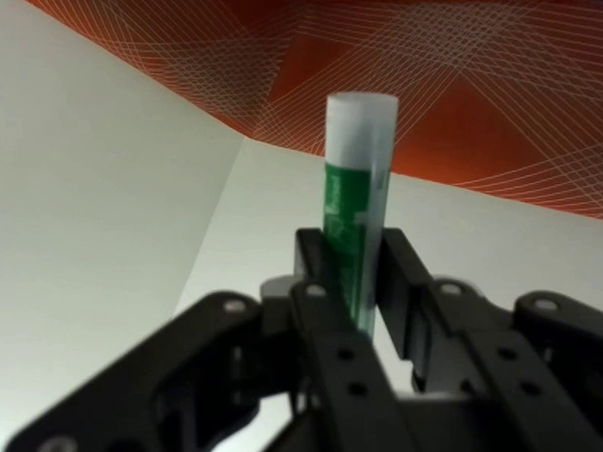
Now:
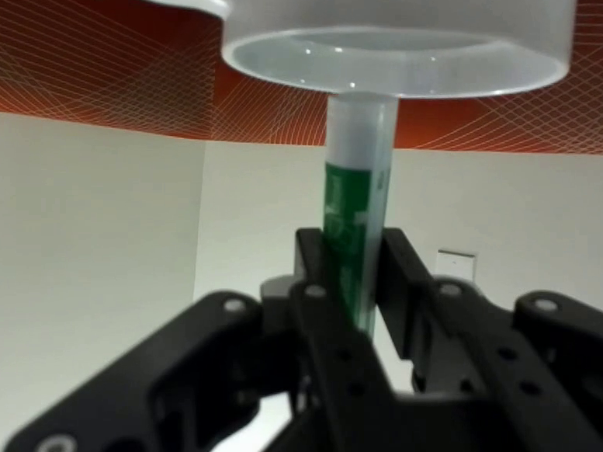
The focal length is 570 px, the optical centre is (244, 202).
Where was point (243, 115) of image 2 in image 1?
[293, 118]
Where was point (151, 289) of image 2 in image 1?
[147, 267]
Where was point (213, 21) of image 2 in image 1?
[292, 21]
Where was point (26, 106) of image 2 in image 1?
[101, 32]
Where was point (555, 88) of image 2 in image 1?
out of view
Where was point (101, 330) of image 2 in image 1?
[87, 289]
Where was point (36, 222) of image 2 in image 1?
[65, 155]
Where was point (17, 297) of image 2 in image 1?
[22, 222]
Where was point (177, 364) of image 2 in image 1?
on the gripper
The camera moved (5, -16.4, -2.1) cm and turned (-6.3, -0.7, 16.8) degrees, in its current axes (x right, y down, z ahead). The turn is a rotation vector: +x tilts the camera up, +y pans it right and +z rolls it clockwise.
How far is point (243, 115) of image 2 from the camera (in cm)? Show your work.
Same point in image 1: (293, 118)
Lens distortion: small
With the camera's turn undone = (293, 118) rotated by (6.3, 0.7, -16.8) degrees = (265, 41)
Parallax in y = 41 - 115 = -74 px
Pixels from centre = 41 - 202 = -161 px
Depth = (focal length × move down - pixels from centre × move ahead) / parallax = (570 × (-16.4) - (-161) × (-2.1)) / (-74) = (-9348 - 338.1) / (-74) = -9686.1 / (-74) = 130.9 cm
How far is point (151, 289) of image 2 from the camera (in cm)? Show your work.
Same point in image 1: (147, 267)
Lens distortion: small
With the camera's turn undone = (147, 267) rotated by (6.3, 0.7, -16.8) degrees = (168, 229)
Parallax in y = 229 - 289 = -60 px
Pixels from centre = 229 - 202 = 27 px
Depth = (focal length × move down - pixels from centre × move ahead) / parallax = (570 × (-16.4) - 27 × (-2.1)) / (-60) = (-9348 - (-56.7)) / (-60) = -9291.3 / (-60) = 154.9 cm
